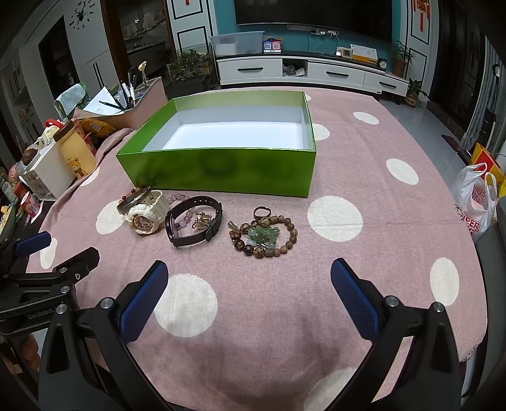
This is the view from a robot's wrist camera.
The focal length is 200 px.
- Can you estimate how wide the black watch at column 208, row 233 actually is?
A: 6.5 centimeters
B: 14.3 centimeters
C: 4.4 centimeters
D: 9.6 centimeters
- A
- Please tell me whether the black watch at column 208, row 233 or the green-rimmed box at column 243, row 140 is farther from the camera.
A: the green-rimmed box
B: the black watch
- A
